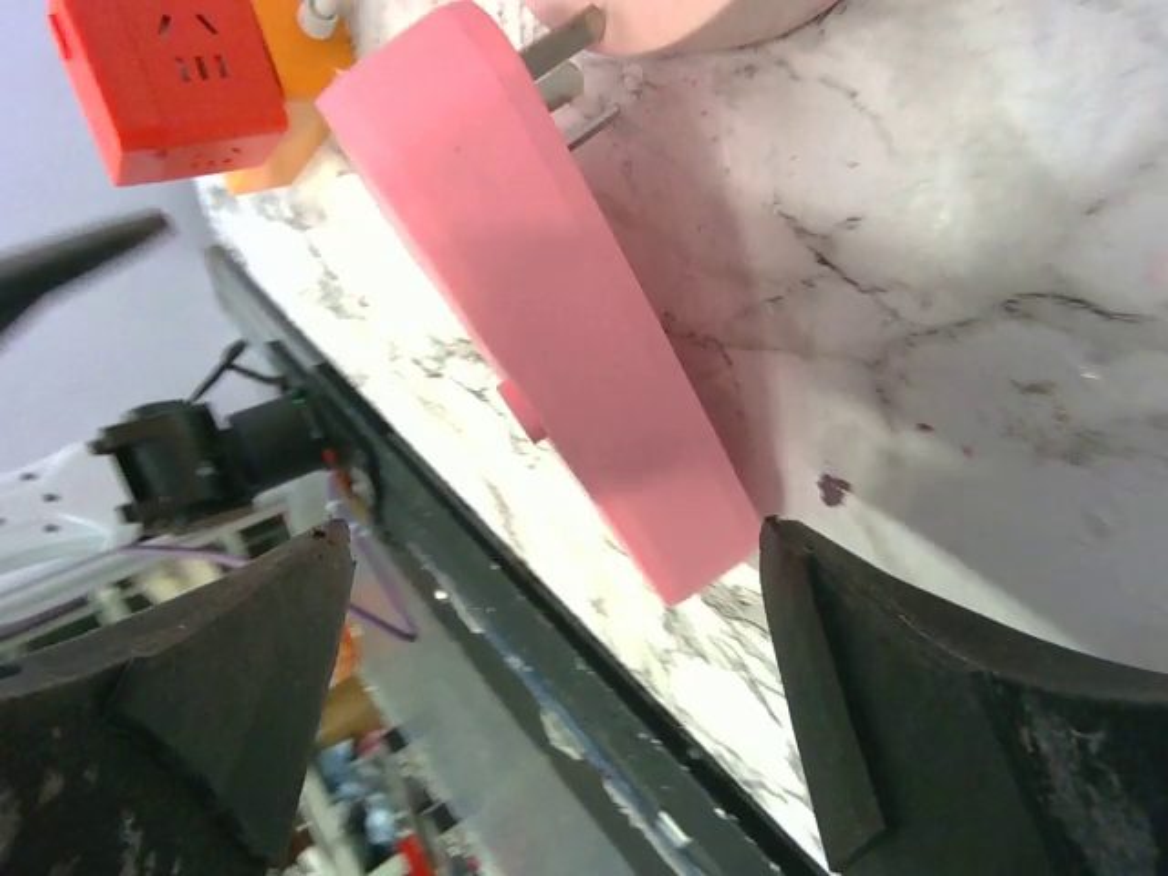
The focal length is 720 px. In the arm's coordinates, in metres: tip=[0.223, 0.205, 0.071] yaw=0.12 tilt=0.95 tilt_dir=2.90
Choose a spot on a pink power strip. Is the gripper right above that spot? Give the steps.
Pink power strip: pixel (440, 119)
Going straight down, the gripper lands at: (611, 511)
Error right in the picture ≈ -0.015 m
Error up in the picture ≈ 0.079 m
Picture right, in the arm's axes = (cos(yaw), sin(yaw)) = (cos(0.12), sin(0.12)) = (0.993, 0.120)
Picture up, in the arm's axes = (-sin(yaw), cos(yaw)) = (-0.120, 0.993)
Move = error right · picture right + error up · picture up = -0.015 · (0.993, 0.120) + 0.079 · (-0.120, 0.993) = (-0.024, 0.077) m
Target = tip + move = (0.223, 0.205) + (-0.024, 0.077) = (0.199, 0.282) m
Length of the move = √((-0.024)² + 0.077²) = 0.081 m
Lined up (within 0.02 m)? 0.081 ≥ 0.02, so no
